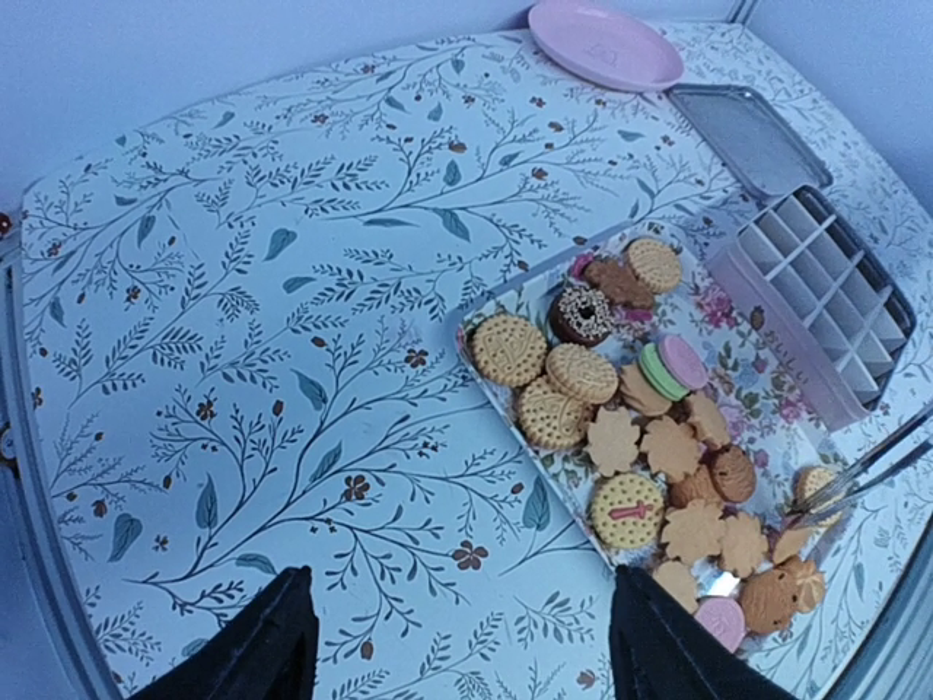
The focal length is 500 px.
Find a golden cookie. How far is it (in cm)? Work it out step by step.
Pixel: (551, 419)
Opposite edges: (519, 399), (582, 437)
Apparent size = sqrt((582 - 519)**2 + (437 - 399)**2) = 74 px
True size ~ 4.4 cm
Distance = focal length * true size / apparent size = 500 * 4.4 / 74 = 29.7 cm
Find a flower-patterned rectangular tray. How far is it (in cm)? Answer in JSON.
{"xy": [773, 422], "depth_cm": 32.6}
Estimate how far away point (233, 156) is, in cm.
37.1
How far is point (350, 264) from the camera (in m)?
0.339
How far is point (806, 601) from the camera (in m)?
0.244
